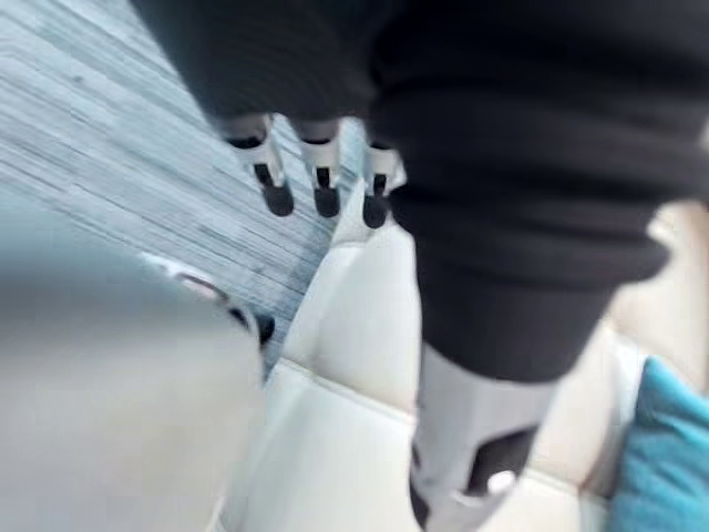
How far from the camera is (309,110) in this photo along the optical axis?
6.9cm

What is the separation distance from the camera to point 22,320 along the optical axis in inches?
3.84

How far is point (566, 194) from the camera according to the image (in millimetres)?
51

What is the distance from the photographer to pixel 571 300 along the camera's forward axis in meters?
0.060

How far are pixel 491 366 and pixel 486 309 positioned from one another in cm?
1.5

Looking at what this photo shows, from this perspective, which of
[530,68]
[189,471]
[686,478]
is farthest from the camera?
[686,478]

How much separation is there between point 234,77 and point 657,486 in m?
0.475

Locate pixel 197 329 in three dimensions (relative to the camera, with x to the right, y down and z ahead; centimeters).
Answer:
(-7.0, 2.2, 14.2)

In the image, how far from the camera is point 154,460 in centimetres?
11.8

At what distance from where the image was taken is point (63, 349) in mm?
101

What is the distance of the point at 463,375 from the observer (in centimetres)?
7.6

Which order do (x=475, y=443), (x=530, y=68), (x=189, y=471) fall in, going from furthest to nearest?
(x=189, y=471) > (x=475, y=443) > (x=530, y=68)

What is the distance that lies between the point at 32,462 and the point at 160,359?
4.2cm

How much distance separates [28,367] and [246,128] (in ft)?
0.309

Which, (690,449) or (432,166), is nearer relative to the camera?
(432,166)

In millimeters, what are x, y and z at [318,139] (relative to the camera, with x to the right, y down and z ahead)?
(-18, -55, 135)

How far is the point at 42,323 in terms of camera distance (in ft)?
0.329

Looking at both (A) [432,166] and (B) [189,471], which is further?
(B) [189,471]

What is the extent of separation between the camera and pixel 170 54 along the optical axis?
61 millimetres

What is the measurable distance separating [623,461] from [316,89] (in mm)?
483

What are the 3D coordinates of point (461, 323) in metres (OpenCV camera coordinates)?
(0.020, 0.010, 0.070)

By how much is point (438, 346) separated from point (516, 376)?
0.017 metres
